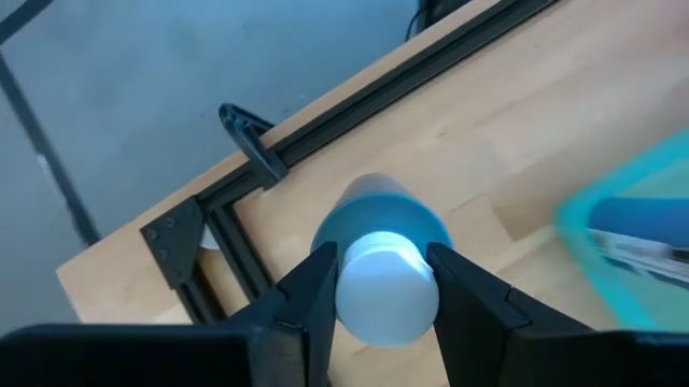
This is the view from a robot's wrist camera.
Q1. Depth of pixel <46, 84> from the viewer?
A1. 1308 millimetres

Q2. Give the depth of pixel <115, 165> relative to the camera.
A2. 1261 millimetres

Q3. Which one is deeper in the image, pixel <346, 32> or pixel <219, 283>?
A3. Pixel <346, 32>

